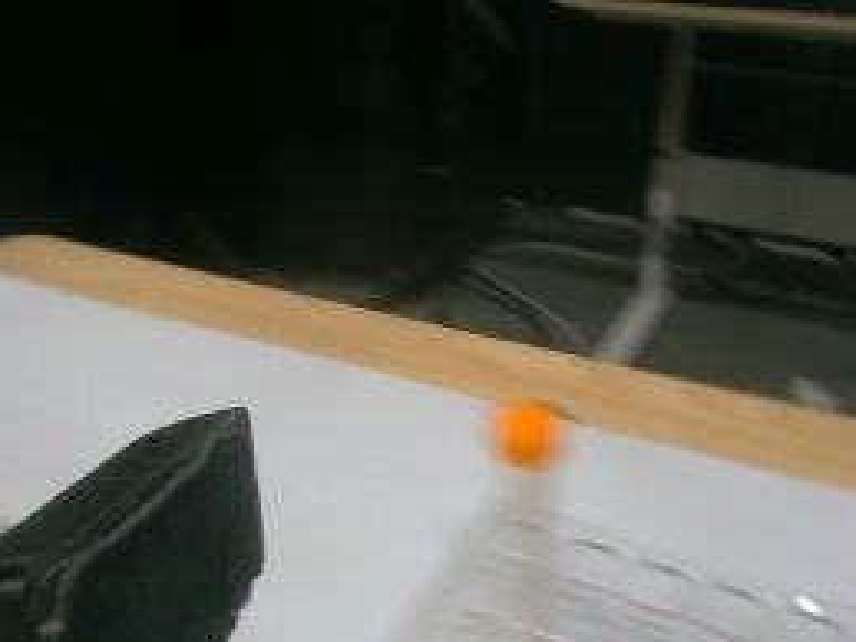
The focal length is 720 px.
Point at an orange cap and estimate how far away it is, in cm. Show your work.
Location: (527, 425)
Edges: (528, 402), (528, 468)
Apparent span = 468 - 402 = 66 px
True span ≈ 2.1 cm
Distance from the camera = focal length * true span / apparent span = 720 * 2.1 / 66 = 22.9 cm
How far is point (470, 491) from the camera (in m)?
0.37
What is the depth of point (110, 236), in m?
1.55
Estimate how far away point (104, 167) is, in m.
1.48
